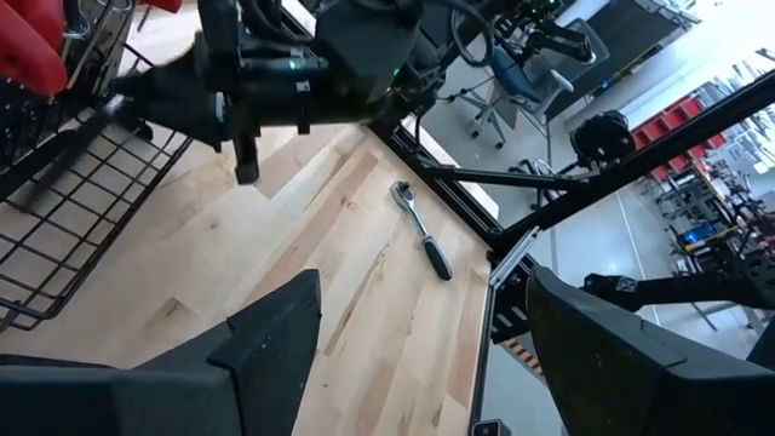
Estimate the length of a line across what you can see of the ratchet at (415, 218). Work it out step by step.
Real size ≈ 19.4 cm
Opposite edges: (397, 182), (446, 280)
Size in pixels = sqrt((446 - 397)^2 + (280 - 182)^2) = 110 px
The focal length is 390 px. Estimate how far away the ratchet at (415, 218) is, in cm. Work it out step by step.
Distance = focal length * real size / size in pixels = 390 * 19.4 / 110 = 68.8 cm
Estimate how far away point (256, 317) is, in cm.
7.5
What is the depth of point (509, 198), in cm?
328.3
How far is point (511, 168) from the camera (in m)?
3.660
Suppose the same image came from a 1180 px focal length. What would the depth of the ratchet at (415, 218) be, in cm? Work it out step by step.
Distance = focal length * real size / size in pixels = 1180 * 19.4 / 110 = 208.1 cm
